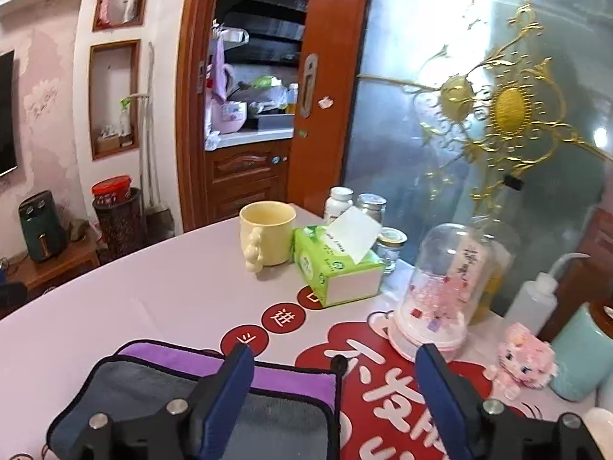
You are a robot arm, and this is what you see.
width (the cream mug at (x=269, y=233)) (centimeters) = 8.7
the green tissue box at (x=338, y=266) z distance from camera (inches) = 15.9
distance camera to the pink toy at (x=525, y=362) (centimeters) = 30.1
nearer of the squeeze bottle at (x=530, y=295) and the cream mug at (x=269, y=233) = squeeze bottle
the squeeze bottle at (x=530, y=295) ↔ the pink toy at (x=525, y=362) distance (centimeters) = 10.0
